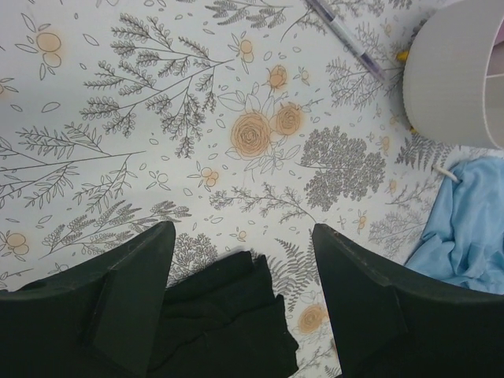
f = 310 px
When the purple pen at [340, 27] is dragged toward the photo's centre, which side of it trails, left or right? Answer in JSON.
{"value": "right"}
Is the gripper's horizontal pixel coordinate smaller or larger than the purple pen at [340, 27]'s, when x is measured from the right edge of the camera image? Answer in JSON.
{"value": "larger"}
